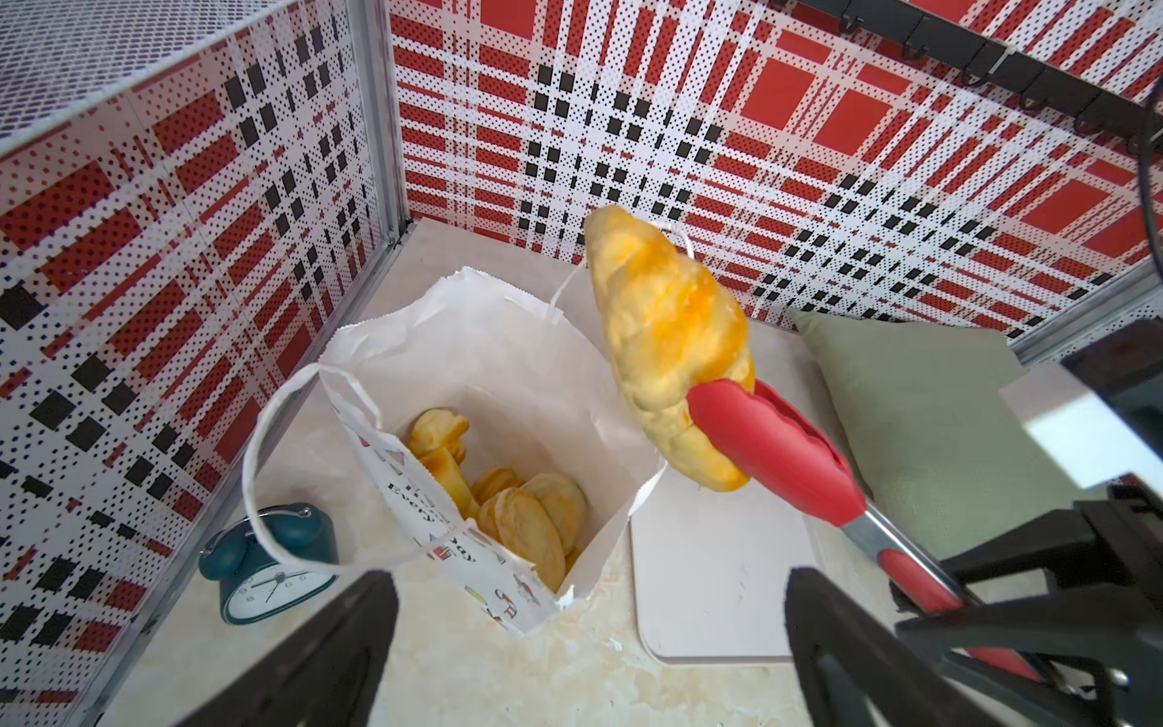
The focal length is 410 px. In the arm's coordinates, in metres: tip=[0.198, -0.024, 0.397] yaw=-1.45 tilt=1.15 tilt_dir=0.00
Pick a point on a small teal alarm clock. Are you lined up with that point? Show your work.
Small teal alarm clock: pixel (260, 586)
Spot straight below the gripper: (476, 673)
Offset right in the image ≈ -0.189 m
Offset up in the image ≈ 0.051 m
Image right, in the arm's axes = (cos(yaw), sin(yaw)) = (cos(-1.45), sin(-1.45)) = (0.121, -0.993)
Image up, in the arm's axes = (-sin(yaw), cos(yaw)) = (0.993, 0.121)
Move = offset right · image right + offset up · image up = -0.189 · (0.121, -0.993) + 0.051 · (0.993, 0.121) = (0.028, 0.194) m
New position = tip + move = (0.198, -0.024) + (0.028, 0.194) = (0.226, 0.170) m
Distance to move = √(0.028² + 0.194²) = 0.196 m
Lined up (within 0.02 m)? 0.196 ≥ 0.02, so no
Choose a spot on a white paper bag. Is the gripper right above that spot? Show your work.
White paper bag: pixel (478, 352)
Spot straight below the gripper: (476, 673)
Offset right in the image ≈ -0.045 m
Offset up in the image ≈ 0.219 m
Image right, in the arm's axes = (cos(yaw), sin(yaw)) = (cos(-1.45), sin(-1.45)) = (0.121, -0.993)
Image up, in the arm's axes = (-sin(yaw), cos(yaw)) = (0.993, 0.121)
Move = offset right · image right + offset up · image up = -0.045 · (0.121, -0.993) + 0.219 · (0.993, 0.121) = (0.212, 0.071) m
New position = tip + move = (0.198, -0.024) + (0.212, 0.071) = (0.410, 0.047) m
Distance to move = √(0.212² + 0.071²) = 0.224 m
Lined up (within 0.02 m)? 0.224 ≥ 0.02, so no
